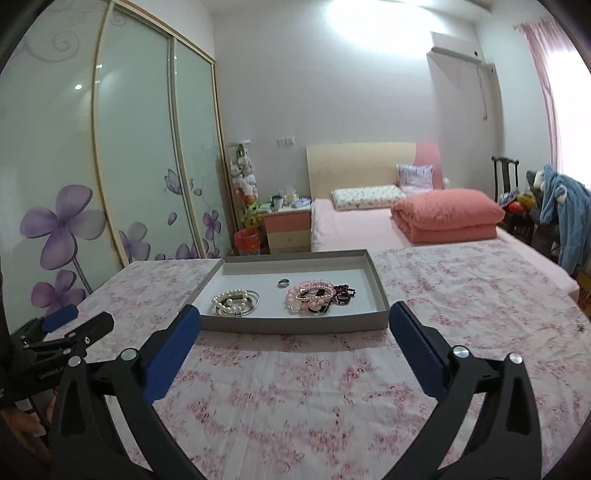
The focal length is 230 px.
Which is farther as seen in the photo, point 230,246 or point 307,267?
point 230,246

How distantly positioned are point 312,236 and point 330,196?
2.782 ft

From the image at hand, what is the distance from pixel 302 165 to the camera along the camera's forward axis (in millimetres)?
2303

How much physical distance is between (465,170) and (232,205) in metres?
2.822

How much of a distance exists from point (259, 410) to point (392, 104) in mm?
2632

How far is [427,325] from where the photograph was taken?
0.910 ft

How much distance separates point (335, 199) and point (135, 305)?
6.003ft

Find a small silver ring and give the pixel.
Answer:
[283, 283]

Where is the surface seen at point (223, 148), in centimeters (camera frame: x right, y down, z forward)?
(-77.9, -98.4, 225.3)

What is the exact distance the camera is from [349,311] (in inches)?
13.38

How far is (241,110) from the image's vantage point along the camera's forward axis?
6.972ft

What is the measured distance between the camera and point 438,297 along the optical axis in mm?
327

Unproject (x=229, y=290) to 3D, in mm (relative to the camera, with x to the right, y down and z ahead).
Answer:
(-132, 101, 439)

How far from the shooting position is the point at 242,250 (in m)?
2.189

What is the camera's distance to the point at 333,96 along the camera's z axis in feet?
6.580

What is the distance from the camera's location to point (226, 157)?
7.502 feet

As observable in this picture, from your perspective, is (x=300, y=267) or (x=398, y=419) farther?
(x=300, y=267)

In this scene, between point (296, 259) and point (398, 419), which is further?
point (296, 259)

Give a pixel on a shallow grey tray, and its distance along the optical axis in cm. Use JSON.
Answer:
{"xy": [296, 326], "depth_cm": 30.0}
